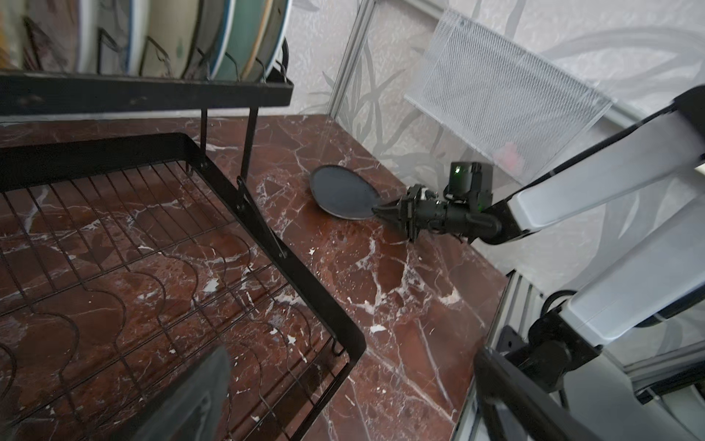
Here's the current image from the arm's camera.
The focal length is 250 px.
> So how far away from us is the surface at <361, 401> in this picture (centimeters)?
Estimated at 30.7 cm.
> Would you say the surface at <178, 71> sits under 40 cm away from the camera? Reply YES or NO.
YES
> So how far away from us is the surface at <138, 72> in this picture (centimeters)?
Estimated at 14.0 cm.
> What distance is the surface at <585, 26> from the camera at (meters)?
0.467 m.
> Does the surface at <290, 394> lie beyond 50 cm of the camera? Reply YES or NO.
NO
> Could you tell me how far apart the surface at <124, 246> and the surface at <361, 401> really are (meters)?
My estimate is 0.350 m.
